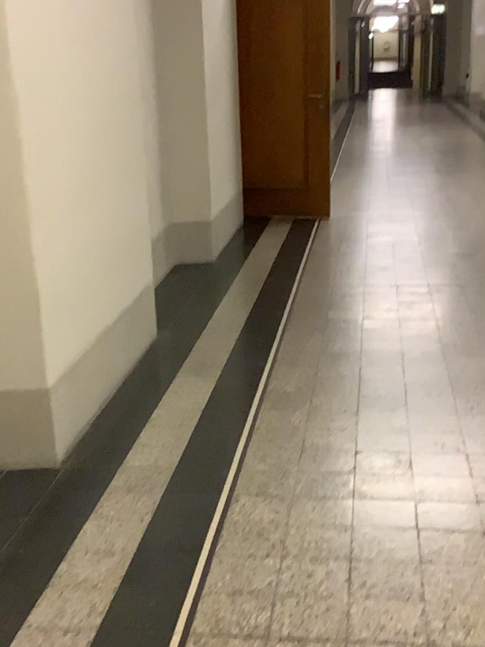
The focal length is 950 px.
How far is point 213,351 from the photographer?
4518 mm

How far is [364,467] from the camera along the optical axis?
331 centimetres

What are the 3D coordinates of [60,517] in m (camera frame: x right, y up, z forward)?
(-0.58, -0.62, 3.04)

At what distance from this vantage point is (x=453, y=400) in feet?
12.8

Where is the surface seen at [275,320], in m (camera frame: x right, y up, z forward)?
(0.17, 0.01, 4.90)

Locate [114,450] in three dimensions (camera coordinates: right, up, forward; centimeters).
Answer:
(-48, -48, 355)

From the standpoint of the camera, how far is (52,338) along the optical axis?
3498 millimetres

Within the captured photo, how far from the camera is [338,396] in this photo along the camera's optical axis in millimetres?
3944

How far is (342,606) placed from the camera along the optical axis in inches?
97.5

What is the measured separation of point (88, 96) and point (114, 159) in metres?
0.51

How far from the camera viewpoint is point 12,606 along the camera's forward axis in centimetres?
253

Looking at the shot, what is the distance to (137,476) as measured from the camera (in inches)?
130

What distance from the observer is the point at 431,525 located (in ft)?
9.54
